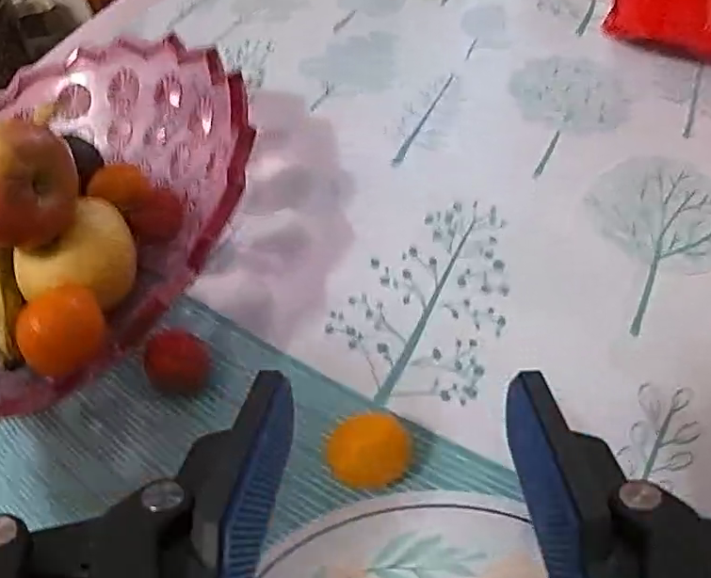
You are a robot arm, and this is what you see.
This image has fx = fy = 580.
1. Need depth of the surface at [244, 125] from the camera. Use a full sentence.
The surface at [244, 125] appears at a camera distance of 27.6 centimetres.
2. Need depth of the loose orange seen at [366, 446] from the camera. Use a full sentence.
The loose orange seen at [366, 446] appears at a camera distance of 23.0 centimetres.
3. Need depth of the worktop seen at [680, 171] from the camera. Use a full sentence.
The worktop seen at [680, 171] appears at a camera distance of 30.7 centimetres.
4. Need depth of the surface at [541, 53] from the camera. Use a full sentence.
The surface at [541, 53] appears at a camera distance of 37.9 centimetres.
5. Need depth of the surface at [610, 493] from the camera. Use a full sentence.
The surface at [610, 493] appears at a camera distance of 7.9 centimetres.
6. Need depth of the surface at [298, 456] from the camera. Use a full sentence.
The surface at [298, 456] appears at a camera distance of 25.9 centimetres.
